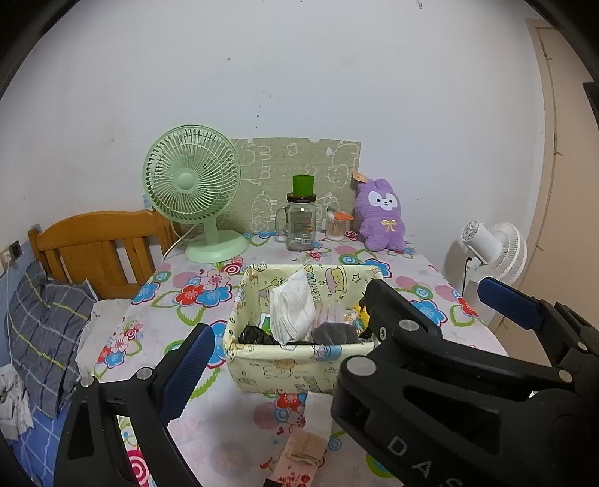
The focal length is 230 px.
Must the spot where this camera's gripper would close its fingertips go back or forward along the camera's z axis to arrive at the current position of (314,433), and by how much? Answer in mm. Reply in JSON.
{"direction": "forward", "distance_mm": 59}

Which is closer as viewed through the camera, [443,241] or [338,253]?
[338,253]

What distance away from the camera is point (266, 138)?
0.567 metres

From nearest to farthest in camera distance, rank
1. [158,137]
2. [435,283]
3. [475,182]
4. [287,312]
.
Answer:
[287,312]
[435,283]
[158,137]
[475,182]

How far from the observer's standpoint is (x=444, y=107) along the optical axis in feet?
1.751

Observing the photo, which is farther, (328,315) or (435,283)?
(435,283)

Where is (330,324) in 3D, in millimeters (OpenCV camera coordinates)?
(34, 75, 266)

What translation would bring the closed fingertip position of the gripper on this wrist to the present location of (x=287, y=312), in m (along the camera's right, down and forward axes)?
(-0.016, 0.023, 0.127)

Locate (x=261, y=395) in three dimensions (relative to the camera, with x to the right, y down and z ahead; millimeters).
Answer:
(-50, 164, 247)

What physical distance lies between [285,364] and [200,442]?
14.4 cm

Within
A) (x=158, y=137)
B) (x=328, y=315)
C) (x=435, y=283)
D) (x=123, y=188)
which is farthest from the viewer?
(x=123, y=188)

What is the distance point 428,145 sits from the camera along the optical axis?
1.979 feet

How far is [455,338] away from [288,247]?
436 millimetres

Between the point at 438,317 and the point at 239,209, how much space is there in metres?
0.589

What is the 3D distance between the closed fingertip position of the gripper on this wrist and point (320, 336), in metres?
0.139

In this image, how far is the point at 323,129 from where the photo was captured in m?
0.568

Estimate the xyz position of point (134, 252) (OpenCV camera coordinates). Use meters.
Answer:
(-0.577, -0.032, 0.640)

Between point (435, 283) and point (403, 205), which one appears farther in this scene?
point (403, 205)

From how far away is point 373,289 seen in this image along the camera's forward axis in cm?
10.7

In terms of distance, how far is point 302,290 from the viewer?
29.2cm

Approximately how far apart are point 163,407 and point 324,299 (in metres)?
0.301

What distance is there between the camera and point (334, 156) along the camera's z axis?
0.610m

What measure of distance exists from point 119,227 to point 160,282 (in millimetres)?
363

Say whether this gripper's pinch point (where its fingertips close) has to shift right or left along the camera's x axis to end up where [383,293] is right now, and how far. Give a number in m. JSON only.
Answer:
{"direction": "right", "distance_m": 0.037}

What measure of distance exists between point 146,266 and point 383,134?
0.884 m

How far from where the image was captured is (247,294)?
0.294 meters

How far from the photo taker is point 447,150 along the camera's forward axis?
0.612 metres
